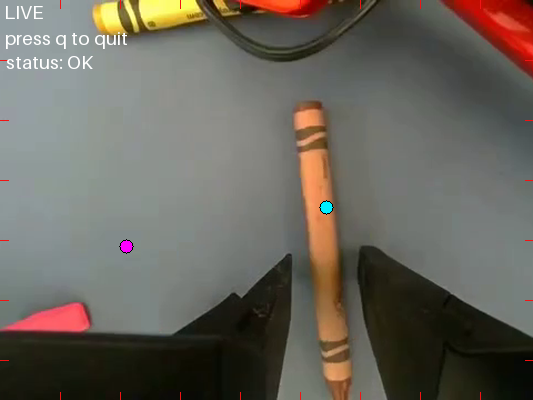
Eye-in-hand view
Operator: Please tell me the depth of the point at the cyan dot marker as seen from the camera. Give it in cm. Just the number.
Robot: 9.8
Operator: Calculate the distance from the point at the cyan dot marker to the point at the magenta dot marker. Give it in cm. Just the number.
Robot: 6.2
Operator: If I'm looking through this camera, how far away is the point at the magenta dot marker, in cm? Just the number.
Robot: 11.1
